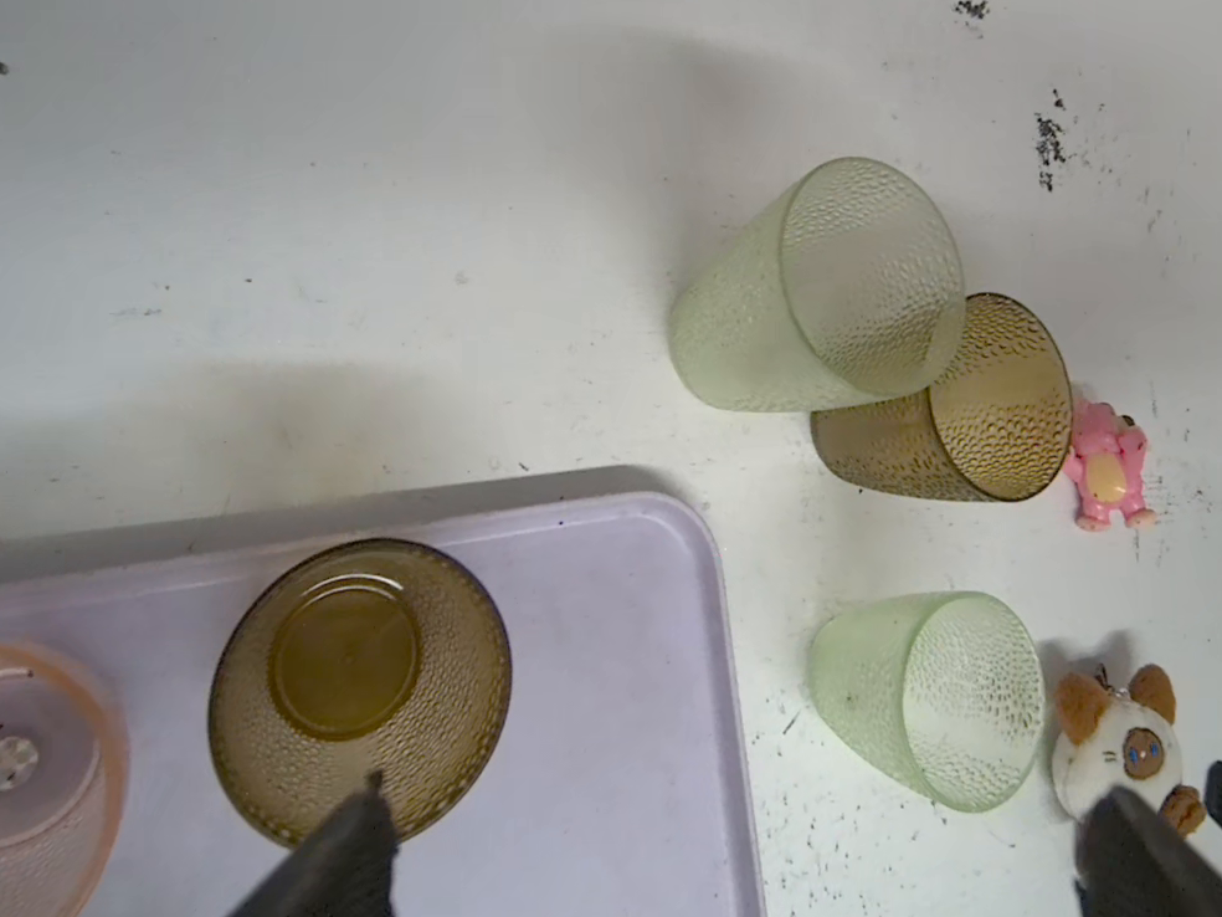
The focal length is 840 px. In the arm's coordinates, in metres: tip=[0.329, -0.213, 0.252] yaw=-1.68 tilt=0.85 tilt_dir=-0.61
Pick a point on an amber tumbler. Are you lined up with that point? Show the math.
Amber tumbler: at (943, 429)
Going straight down, the gripper lands at: (403, 665)
Error right in the image ≈ 0.169 m
Error up in the image ≈ 0.076 m
Image right, in the arm's axes = (cos(yaw), sin(yaw)) = (cos(-1.68), sin(-1.68)) = (-0.109, -0.994)
Image up, in the arm's axes = (-sin(yaw), cos(yaw)) = (0.994, -0.109)
Move = error right * image right + error up * image up = 0.169 * (-0.109, -0.994) + 0.076 * (0.994, -0.109) = (0.057, -0.176) m
Goal = tip + move = (0.329, -0.213) + (0.057, -0.176) = (0.386, -0.389) m
Distance to move = sqrt(0.057^2 + (-0.176)^2) = 0.185 m
Lined up (within 0.02 m)? 0.185 >= 0.02, so no
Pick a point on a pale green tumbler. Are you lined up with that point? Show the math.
Pale green tumbler: at (927, 684)
Going straight down, the gripper lands at: (403, 665)
Error right in the image ≈ 0.169 m
Error up in the image ≈ -0.009 m
Image right, in the arm's axes = (cos(yaw), sin(yaw)) = (cos(-1.68), sin(-1.68)) = (-0.109, -0.994)
Image up, in the arm's axes = (-sin(yaw), cos(yaw)) = (0.994, -0.109)
Move = error right * image right + error up * image up = 0.169 * (-0.109, -0.994) + (-0.009) * (0.994, -0.109) = (-0.027, -0.167) m
Goal = tip + move = (0.329, -0.213) + (-0.027, -0.167) = (0.302, -0.380) m
Distance to move = sqrt((-0.027)^2 + (-0.167)^2) = 0.169 m
Lined up (within 0.02 m)? 0.169 >= 0.02, so no
